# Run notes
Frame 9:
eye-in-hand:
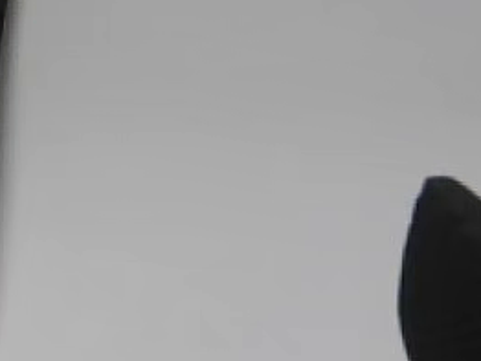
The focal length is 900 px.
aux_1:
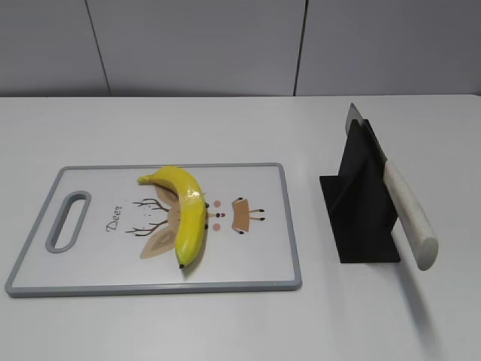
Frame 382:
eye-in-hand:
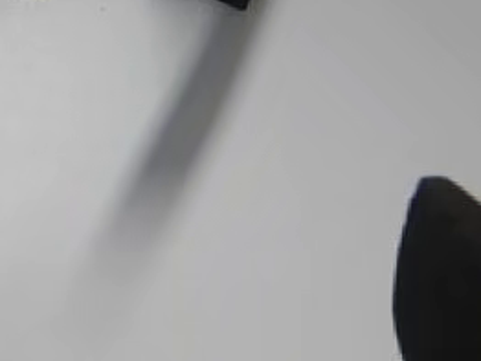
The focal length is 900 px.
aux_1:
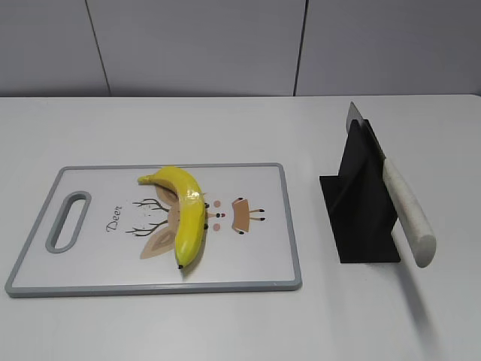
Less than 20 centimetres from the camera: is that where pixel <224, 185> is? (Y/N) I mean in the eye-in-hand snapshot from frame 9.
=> N
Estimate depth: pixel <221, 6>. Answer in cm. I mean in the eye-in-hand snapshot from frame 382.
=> 34.7
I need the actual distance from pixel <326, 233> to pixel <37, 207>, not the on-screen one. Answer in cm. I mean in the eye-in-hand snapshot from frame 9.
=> 11.8
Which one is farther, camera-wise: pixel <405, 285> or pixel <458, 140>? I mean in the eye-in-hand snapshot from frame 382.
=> pixel <458, 140>
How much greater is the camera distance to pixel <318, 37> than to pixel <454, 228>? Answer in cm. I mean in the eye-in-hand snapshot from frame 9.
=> 31.9
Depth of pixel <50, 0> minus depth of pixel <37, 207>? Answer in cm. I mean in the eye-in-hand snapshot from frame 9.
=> 5.7
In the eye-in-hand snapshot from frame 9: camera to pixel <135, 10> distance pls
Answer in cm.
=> 42.8
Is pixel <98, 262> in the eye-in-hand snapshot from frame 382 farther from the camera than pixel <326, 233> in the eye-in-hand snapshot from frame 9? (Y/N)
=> N
